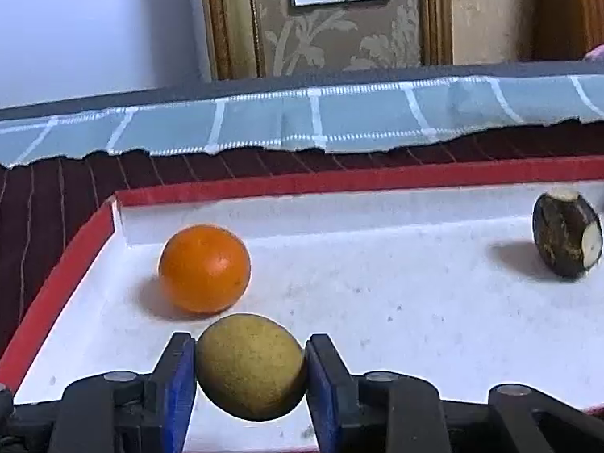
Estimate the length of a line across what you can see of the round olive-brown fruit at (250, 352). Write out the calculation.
Real size ≈ 2.6 cm
Endpoints: (250, 314), (250, 420)
Size in the image = 420 - 314 = 106 px
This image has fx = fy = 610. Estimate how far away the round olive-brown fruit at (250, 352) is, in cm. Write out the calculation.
Distance from the camera = focal length · real size / size in the image = 610 · 2.6 / 106 = 15.0 cm
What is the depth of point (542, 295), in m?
0.261
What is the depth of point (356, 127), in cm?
50.2
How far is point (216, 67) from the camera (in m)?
0.869
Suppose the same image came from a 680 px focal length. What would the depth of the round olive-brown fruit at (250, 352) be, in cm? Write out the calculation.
Distance from the camera = focal length · real size / size in the image = 680 · 2.6 / 106 = 16.7 cm
